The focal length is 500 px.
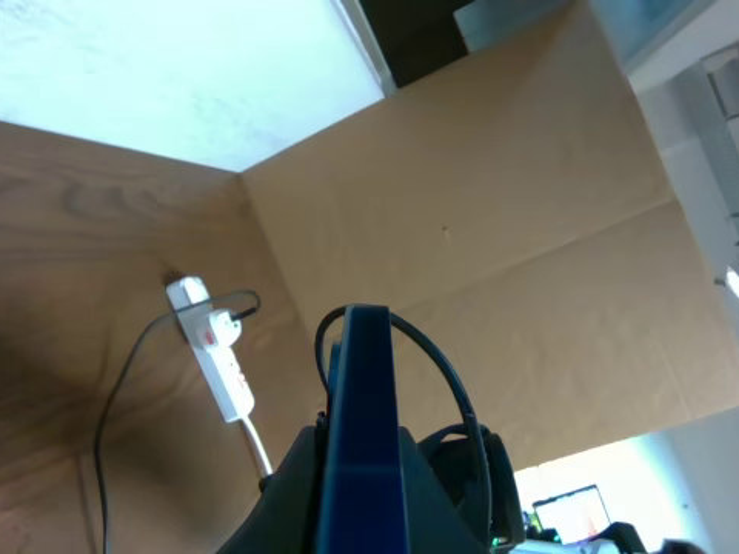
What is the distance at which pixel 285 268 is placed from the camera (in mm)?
1087

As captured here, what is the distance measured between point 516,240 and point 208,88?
62.1 centimetres

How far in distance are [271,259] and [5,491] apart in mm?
741

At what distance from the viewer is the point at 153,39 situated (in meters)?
0.48

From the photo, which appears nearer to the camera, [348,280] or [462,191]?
[462,191]

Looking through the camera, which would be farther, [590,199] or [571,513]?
[571,513]

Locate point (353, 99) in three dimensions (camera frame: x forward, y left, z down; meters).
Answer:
(0.925, 0.031, -0.329)

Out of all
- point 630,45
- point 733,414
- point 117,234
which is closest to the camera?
point 117,234

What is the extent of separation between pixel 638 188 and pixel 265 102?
67.3 cm

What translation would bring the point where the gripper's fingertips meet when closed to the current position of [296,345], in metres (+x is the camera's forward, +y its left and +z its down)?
(0.927, 0.147, 0.106)

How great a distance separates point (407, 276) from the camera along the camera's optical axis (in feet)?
3.38

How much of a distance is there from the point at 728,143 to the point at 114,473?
3.40m

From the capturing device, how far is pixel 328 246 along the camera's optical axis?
41.71 inches

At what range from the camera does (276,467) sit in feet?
2.47

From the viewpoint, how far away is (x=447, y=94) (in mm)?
971

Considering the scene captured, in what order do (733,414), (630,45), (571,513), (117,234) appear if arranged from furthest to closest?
1. (733,414)
2. (630,45)
3. (571,513)
4. (117,234)

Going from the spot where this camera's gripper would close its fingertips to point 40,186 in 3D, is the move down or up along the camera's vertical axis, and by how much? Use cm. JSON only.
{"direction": "up", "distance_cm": 13.0}

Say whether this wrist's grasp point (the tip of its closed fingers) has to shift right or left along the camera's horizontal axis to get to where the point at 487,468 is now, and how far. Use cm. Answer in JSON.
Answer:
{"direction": "right", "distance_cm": 6.3}

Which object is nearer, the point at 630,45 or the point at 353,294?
the point at 353,294

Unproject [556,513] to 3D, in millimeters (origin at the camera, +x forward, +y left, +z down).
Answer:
(2599, -968, 1226)

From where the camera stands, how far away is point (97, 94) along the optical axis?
1.755 ft

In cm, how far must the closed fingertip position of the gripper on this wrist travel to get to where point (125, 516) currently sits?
47.1

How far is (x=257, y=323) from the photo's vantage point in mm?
890

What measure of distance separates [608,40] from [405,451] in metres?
1.02

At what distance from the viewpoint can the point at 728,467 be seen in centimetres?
324.8

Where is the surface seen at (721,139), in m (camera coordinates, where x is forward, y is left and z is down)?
(2.879, -2.010, -0.789)

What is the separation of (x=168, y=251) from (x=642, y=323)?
2.751 feet
